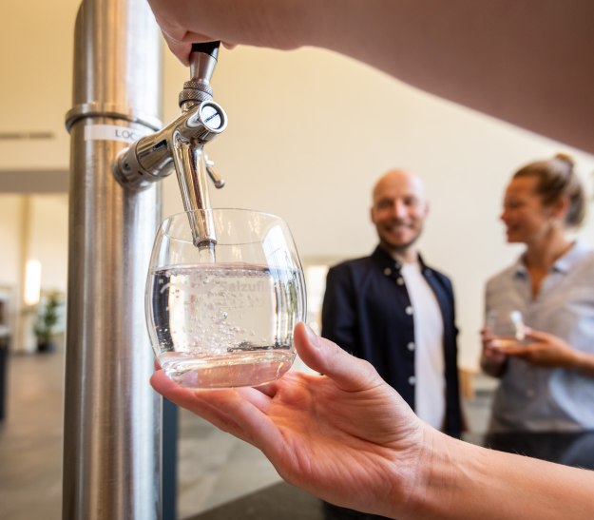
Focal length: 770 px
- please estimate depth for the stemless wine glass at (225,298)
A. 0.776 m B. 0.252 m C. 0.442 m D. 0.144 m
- C. 0.442 m
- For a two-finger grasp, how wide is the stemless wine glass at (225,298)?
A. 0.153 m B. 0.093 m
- B. 0.093 m
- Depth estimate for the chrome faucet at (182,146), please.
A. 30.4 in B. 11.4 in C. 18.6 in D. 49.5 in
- C. 18.6 in
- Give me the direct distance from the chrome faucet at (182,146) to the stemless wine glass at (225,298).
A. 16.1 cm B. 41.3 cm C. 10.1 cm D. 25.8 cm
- C. 10.1 cm
